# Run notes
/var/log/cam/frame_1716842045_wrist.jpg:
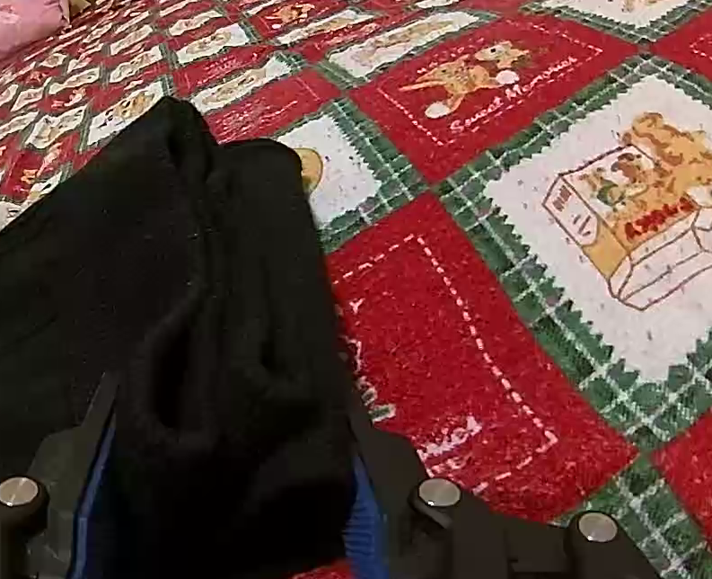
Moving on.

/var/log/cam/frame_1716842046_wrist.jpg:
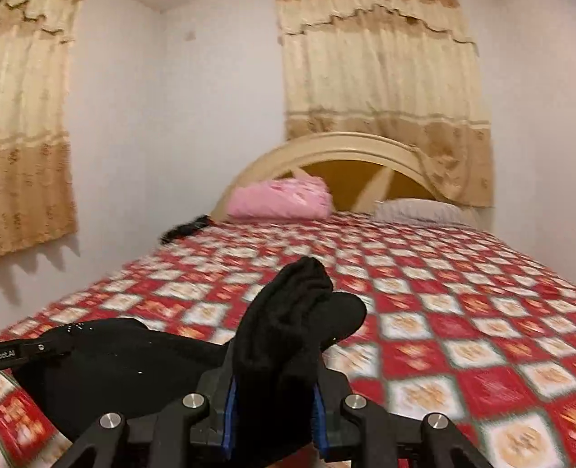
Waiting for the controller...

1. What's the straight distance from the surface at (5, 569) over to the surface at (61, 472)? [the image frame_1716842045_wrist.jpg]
about 2.6 cm
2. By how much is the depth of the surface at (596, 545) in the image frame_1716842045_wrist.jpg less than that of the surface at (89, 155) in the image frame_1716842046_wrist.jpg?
132.6 cm
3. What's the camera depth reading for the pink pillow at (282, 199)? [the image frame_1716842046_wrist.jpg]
about 145.1 cm
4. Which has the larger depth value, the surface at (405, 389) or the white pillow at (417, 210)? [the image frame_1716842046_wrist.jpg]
the white pillow at (417, 210)
